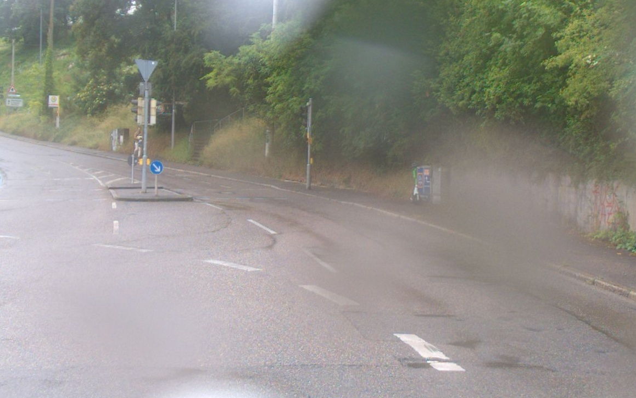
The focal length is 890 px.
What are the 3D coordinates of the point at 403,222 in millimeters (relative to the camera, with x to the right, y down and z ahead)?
(2068, 553, 21593)

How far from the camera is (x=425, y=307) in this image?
33.2 feet

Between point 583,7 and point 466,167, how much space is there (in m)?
7.11

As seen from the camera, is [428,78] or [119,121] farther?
[119,121]

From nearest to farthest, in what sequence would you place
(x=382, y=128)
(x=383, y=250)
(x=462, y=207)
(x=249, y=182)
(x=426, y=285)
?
1. (x=426, y=285)
2. (x=383, y=250)
3. (x=462, y=207)
4. (x=382, y=128)
5. (x=249, y=182)

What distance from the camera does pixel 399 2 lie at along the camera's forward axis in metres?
26.7

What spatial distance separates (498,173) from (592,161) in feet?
16.8

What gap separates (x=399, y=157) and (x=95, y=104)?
40.8 m

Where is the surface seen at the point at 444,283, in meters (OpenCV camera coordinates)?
(1.68, 1.07, 11.84)

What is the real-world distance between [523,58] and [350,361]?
1400cm

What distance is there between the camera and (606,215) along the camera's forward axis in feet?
58.3

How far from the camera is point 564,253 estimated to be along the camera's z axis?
1493 centimetres

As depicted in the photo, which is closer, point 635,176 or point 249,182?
point 635,176

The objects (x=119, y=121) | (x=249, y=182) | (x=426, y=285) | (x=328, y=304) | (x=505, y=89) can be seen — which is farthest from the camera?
(x=119, y=121)

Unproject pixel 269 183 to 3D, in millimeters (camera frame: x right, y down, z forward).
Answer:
(-1966, -609, 36267)

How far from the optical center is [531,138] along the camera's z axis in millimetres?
21056

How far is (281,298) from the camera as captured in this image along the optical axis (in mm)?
10339

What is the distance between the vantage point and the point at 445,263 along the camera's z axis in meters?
14.3

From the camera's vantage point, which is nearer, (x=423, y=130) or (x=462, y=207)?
(x=462, y=207)

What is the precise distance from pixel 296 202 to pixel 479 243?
1191 cm

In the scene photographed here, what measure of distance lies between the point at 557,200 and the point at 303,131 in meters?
17.9

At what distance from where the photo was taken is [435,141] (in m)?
27.3

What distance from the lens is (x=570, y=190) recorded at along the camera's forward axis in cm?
1950
